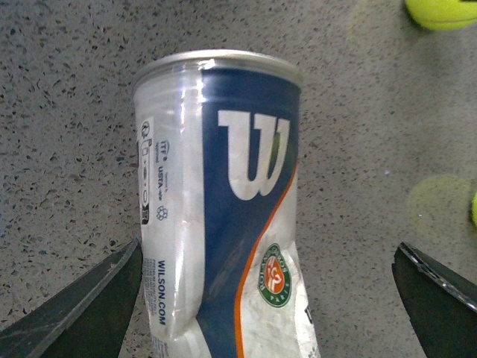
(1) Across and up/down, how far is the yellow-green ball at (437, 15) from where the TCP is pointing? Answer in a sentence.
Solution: Getting the TCP in line with the yellow-green ball at (437, 15) takes 13.3cm right and 6.8cm up.
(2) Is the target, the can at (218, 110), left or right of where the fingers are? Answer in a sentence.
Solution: To bring the tool in line with the can at (218, 110), nudge it left.
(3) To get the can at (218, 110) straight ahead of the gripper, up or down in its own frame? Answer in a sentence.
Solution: For pointing at the can at (218, 110), the required vertical shift in gripper coordinates is up.
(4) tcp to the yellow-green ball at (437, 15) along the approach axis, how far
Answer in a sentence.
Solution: The along-axis distance from the fingertips to the yellow-green ball at (437, 15) works out to 16.5cm.
